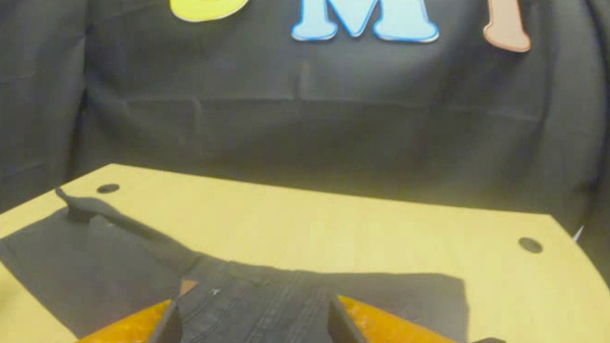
[INFO] the spot at pixel (402,130)-the spot at pixel (51,156) closer to camera: The spot at pixel (402,130)
[INFO] nearest pick (the spot at pixel (453,214), the spot at pixel (311,249)): The spot at pixel (311,249)
[INFO] foreground pick, the spot at pixel (397,34) vs the spot at pixel (27,118): The spot at pixel (397,34)
[INFO] Distance (the spot at pixel (453,214), the spot at pixel (300,147)): 39.6 cm
[INFO] Euclidean distance the spot at pixel (27,118) to the spot at pixel (402,130): 123.3 cm
[INFO] the spot at pixel (300,147) depth: 71.6 cm
